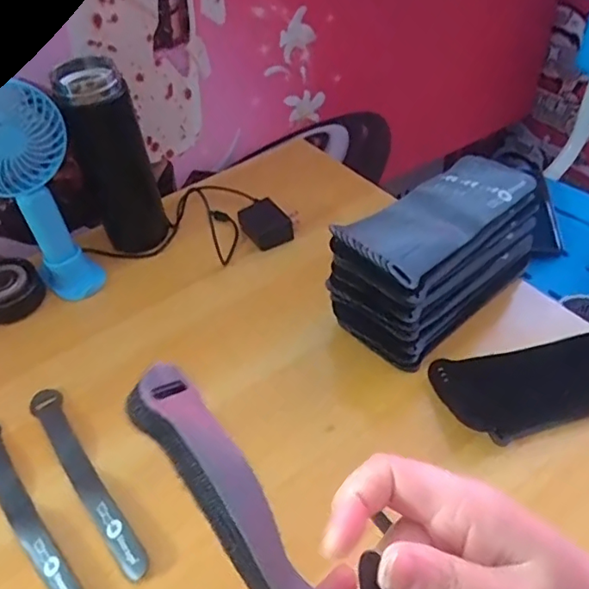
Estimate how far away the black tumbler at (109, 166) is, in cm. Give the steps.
Edge pixels: (78, 57), (148, 251)
True size ≈ 22.3 cm
Size in pixels = √((148 - 78)² + (251 - 57)²) = 206 px
Focal length ≈ 550 px
Distance from the camera = focal length · true size / size in pixels = 550 · 22.3 / 206 = 59.5 cm
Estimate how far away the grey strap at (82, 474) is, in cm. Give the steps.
Edge pixels: (40, 392), (140, 580)
True size ≈ 17.0 cm
Size in pixels = √((140 - 40)² + (580 - 392)²) = 213 px
Distance from the camera = focal length · true size / size in pixels = 550 · 17.0 / 213 = 43.9 cm
